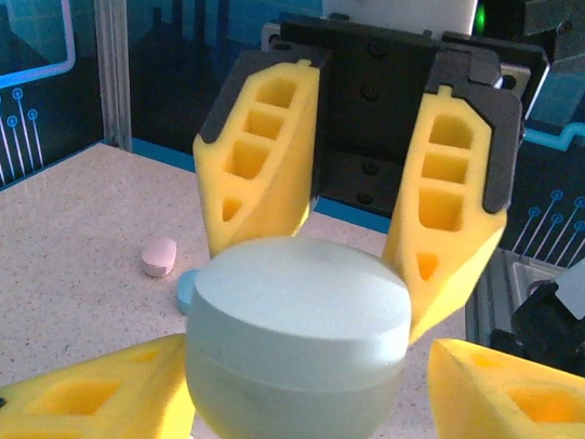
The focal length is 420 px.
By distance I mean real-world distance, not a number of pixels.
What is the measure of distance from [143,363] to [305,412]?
3.0 cm

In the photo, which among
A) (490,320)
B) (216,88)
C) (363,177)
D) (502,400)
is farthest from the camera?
(216,88)

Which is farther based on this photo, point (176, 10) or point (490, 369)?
point (176, 10)

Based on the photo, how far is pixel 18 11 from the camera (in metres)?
0.604

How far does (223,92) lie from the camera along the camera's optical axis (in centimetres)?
11.9

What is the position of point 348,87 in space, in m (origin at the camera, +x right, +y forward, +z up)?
(0.019, 0.142, 0.045)

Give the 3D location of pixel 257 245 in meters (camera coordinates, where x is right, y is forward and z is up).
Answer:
(-0.007, 0.091, -0.006)

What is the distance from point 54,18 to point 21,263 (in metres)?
0.392

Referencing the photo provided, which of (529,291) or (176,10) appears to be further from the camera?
(176,10)

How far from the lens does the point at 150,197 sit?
0.693 metres

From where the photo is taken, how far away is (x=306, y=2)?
24.92 inches

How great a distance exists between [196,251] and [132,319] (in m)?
0.140

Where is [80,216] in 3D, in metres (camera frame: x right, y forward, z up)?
(-0.311, 0.626, 0.004)

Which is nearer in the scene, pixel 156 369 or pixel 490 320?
pixel 156 369

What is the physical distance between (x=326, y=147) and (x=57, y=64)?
2.313 feet

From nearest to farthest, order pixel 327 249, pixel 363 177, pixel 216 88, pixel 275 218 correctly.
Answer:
pixel 327 249, pixel 275 218, pixel 363 177, pixel 216 88

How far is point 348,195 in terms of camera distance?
17.0cm

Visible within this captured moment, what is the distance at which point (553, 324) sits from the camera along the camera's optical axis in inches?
15.06

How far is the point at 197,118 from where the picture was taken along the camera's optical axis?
801 mm

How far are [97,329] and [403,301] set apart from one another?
0.469 m

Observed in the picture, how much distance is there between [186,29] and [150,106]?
0.176 meters

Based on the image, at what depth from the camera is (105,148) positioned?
806 millimetres

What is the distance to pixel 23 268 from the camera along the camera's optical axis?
527 millimetres
